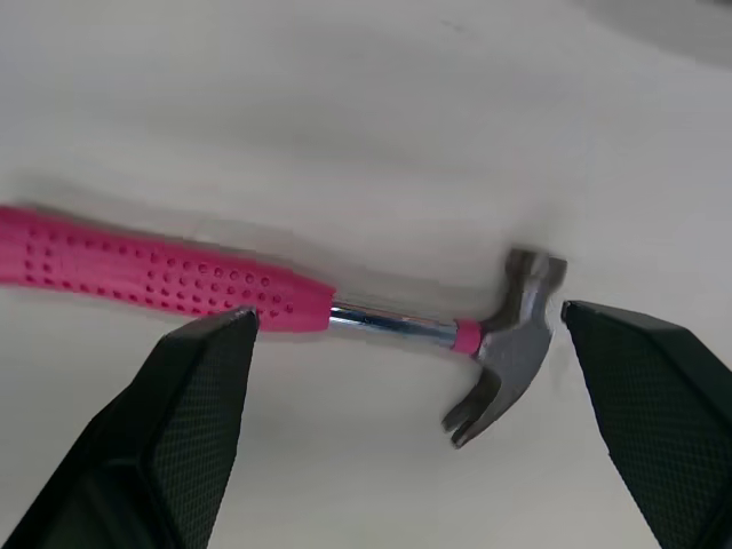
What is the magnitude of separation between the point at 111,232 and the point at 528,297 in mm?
140

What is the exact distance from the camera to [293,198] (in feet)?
0.494

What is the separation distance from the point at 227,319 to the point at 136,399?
1.04 inches

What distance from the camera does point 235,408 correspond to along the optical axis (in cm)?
8.5

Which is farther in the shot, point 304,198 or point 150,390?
point 304,198

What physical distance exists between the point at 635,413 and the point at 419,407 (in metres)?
0.095

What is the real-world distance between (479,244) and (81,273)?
130mm

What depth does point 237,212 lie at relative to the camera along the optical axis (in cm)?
15.0

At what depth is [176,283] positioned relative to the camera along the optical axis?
140mm

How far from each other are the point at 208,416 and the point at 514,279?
0.387 ft

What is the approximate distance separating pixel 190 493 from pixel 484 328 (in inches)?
4.53

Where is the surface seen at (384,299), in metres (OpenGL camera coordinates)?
(0.006, -0.008, -0.157)

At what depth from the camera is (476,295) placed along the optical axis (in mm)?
161

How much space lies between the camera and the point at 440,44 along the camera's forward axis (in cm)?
14.5

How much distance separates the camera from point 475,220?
0.157 meters

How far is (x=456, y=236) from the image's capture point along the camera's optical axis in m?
0.157

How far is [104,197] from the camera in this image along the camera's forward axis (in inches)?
5.64

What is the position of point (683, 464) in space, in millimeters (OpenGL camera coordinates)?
(46, -27, -64)

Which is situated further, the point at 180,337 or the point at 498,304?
the point at 498,304

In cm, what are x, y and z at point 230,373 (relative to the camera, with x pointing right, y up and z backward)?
(-2.5, -1.8, -8.2)

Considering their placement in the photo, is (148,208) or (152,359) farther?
(148,208)
